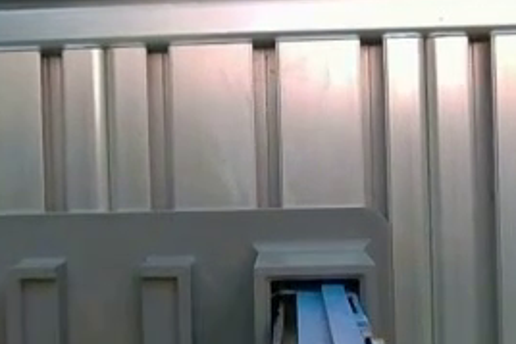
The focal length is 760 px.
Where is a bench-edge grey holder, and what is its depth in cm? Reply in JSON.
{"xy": [164, 275], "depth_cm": 26.6}
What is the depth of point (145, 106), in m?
0.282
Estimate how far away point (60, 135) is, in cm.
28.3
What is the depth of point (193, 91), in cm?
28.2
